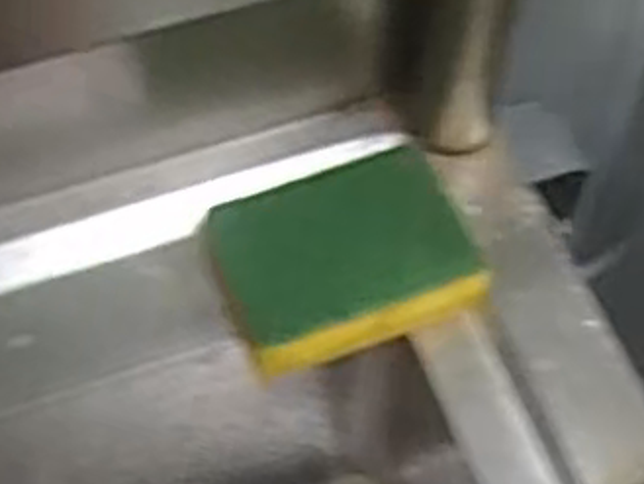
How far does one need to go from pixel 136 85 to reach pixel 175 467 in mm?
189

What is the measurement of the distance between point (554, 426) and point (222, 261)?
14.8 cm

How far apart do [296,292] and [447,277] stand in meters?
0.062

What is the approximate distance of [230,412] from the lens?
56.5cm

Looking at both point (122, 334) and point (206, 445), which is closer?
point (122, 334)

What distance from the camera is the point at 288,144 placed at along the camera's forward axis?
574 mm

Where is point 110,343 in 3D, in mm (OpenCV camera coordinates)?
(-89, 43, 527)

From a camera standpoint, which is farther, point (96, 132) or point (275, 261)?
point (96, 132)

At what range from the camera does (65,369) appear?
526mm

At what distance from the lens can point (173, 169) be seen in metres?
0.568

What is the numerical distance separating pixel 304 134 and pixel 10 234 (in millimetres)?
139

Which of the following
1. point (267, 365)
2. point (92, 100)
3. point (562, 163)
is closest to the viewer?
point (267, 365)

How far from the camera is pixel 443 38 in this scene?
1.664ft

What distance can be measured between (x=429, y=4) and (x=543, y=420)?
17.2 cm

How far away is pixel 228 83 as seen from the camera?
57.6 centimetres

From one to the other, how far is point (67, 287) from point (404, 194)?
0.480 ft

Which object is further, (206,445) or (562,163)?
(562,163)

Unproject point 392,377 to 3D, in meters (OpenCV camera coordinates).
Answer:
(0.032, 0.062, 0.569)

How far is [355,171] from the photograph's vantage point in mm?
516

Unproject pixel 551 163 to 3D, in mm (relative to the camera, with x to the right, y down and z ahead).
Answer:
(125, -43, 676)

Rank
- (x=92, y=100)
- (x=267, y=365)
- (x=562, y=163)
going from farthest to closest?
1. (x=562, y=163)
2. (x=92, y=100)
3. (x=267, y=365)

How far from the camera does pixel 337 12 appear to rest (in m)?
0.577

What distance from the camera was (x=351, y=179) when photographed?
0.515 m
